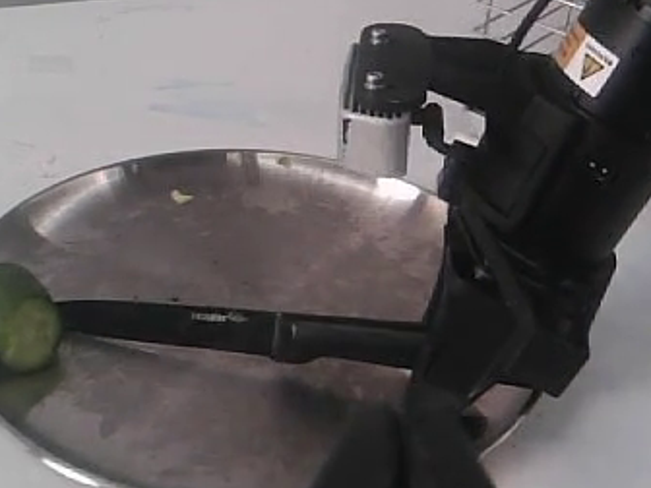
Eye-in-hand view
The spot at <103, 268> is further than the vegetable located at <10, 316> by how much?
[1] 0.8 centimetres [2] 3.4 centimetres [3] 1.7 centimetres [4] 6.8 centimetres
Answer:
[4] 6.8 centimetres
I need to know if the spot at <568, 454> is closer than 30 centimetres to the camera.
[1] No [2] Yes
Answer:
[1] No
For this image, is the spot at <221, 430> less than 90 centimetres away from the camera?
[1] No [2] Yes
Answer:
[2] Yes
